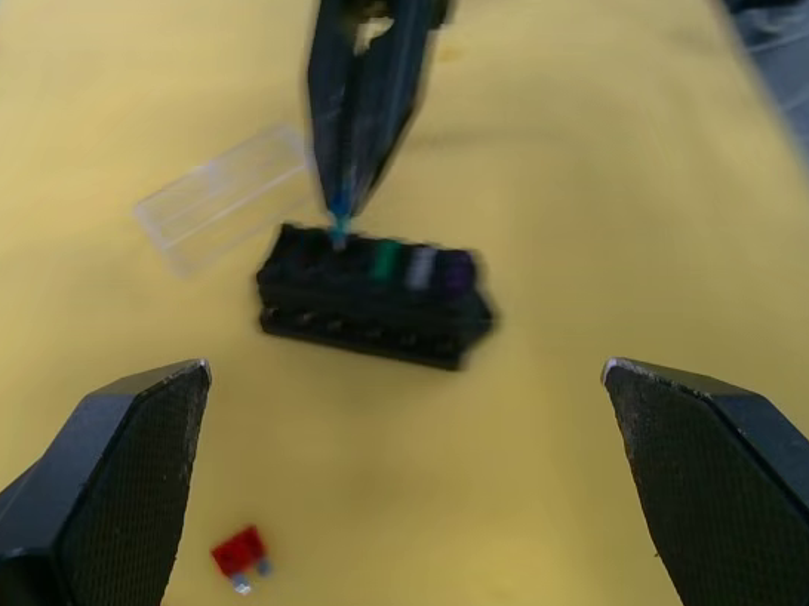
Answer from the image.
What would you say the width of the box near 375,295 is?
48 mm
Say how far the red fuse near 242,553 is from the box near 375,295.
109 mm
What length does the box near 375,295 have?
101 mm
distance from camera to the box near 375,295?
225 mm
